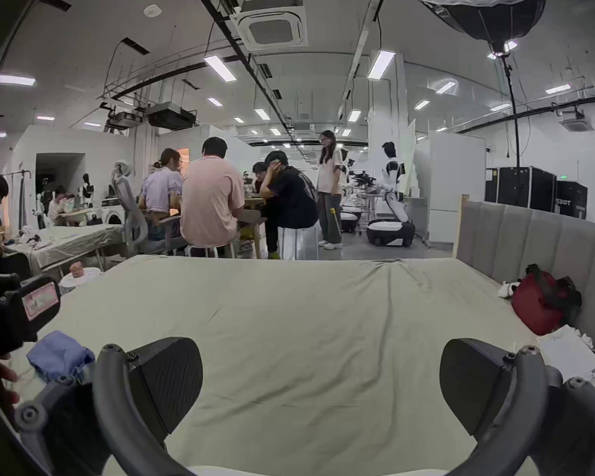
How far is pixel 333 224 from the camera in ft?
9.25

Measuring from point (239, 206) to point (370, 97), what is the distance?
574.3 centimetres

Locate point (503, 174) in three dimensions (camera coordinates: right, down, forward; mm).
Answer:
(3865, -1207, 2663)

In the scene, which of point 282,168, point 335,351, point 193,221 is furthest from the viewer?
point 282,168

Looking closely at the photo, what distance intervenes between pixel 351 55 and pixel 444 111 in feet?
13.56

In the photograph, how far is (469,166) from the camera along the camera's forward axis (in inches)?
94.99

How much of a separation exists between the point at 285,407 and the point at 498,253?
101.4 cm

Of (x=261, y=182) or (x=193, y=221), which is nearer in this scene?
(x=193, y=221)

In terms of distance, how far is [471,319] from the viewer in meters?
0.50

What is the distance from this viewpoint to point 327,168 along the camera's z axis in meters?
2.66

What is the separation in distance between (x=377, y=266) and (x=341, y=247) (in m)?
2.00

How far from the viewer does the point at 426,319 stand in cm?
55.0

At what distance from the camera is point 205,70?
16.479 feet

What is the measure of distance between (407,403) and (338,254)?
2439 millimetres

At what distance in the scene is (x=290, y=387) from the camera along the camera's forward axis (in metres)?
0.37

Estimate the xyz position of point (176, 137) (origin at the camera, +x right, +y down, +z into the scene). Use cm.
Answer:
(-412.6, -329.7, 602.2)

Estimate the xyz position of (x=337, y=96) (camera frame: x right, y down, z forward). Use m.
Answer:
(1.349, -5.194, 6.694)

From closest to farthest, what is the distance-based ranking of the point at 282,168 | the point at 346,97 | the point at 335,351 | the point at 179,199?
the point at 335,351 → the point at 179,199 → the point at 282,168 → the point at 346,97

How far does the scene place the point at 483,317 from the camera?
1.601 feet

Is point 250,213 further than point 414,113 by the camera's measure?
No

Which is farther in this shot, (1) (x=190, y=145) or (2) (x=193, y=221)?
(1) (x=190, y=145)

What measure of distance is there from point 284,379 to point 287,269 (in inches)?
24.92

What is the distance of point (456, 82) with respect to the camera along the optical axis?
14.807ft
